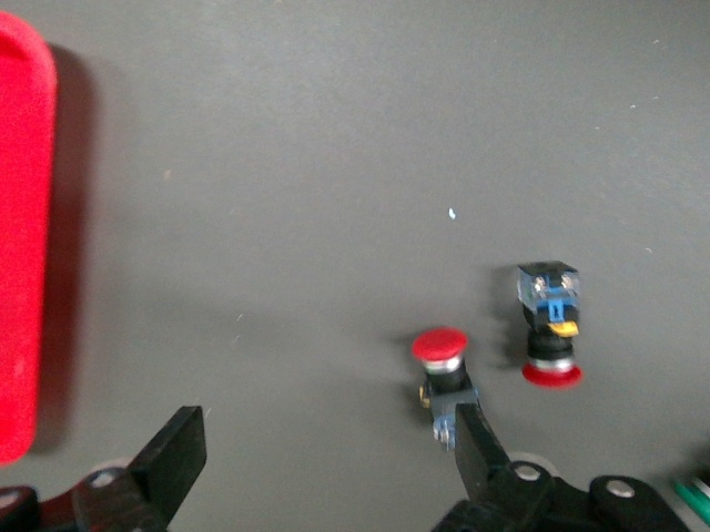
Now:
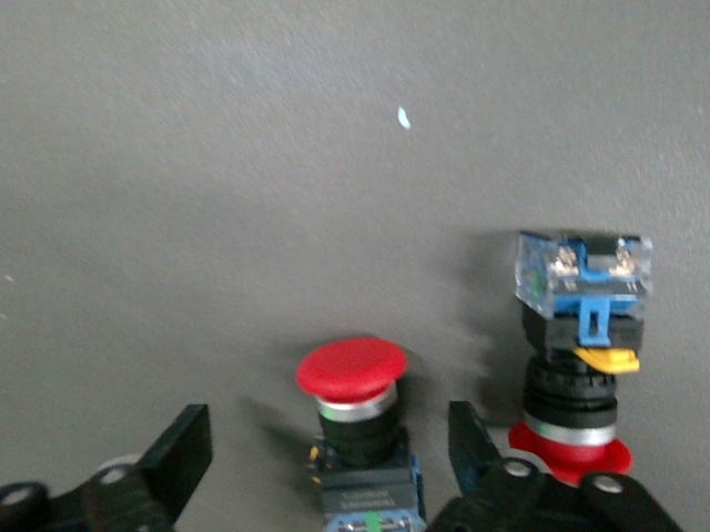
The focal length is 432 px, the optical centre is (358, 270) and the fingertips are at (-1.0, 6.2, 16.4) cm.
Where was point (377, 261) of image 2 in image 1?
[444, 287]
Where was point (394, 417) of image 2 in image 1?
[462, 366]
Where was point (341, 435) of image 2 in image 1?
[438, 377]
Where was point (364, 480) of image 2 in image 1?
[451, 398]
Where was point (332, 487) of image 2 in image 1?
[435, 402]
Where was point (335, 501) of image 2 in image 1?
[438, 409]
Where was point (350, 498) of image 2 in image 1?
[445, 407]
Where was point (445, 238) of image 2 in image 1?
[479, 272]
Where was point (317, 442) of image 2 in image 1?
[423, 384]
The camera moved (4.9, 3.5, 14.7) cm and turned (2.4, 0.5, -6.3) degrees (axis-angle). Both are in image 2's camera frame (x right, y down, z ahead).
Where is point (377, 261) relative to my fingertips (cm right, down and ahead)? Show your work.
Same point in image 1: (444, 287)
Lens distortion: small
With the camera's turn undone = (444, 287) rotated by (-2.4, -0.5, 6.3) degrees = (437, 314)
Parallax in x = 437 − 377 = 60 px
Pixels from centre = 437 − 358 = 79 px
Depth = (focal length × move right − pixels from centre × move ahead) / parallax = (432 × 4.9 − 79 × 14.7) / 60 = (2116.8 − 1161.3) / 60 = 955.5 / 60 = 15.9 cm
Right of the camera = (x − centre x) × depth / focal length = (377 − 358) × 15.9 / 432 = 0.7 cm
Down from the camera = (y − centre y) × depth / focal length = (261 − 270) × 15.9 / 432 = -0.3 cm
From the fingertips = (right, down, depth) − fingertips = (0.7, -0.3, 15.9) − (-1.0, 6.2, 16.4) = (1.7, -6.5, -0.5) cm
Between the fingers? no
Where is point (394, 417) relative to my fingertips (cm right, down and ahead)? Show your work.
Same point in image 1: (462, 366)
Lens distortion: small
With the camera's turn undone = (462, 366) rotated by (-2.4, -0.5, 6.3) degrees = (447, 396)
Parallax in x = 447 − 394 = 53 px
Pixels from centre = 447 − 358 = 89 px
Depth = (focal length × move right − pixels from centre × move ahead) / parallax = (432 × 4.9 − 89 × 14.7) / 53 = (2116.8 − 1308.3) / 53 = 808.5 / 53 = 15.3 cm
Right of the camera = (x − centre x) × depth / focal length = (394 − 358) × 15.3 / 432 = 1.3 cm
Down from the camera = (y − centre y) × depth / focal length = (417 − 270) × 15.3 / 432 = 5.2 cm
From the fingertips = (right, down, depth) − fingertips = (1.3, 5.2, 15.3) − (-1.0, 6.2, 16.4) = (2.3, -1.0, -1.1) cm
Between the fingers? maybe
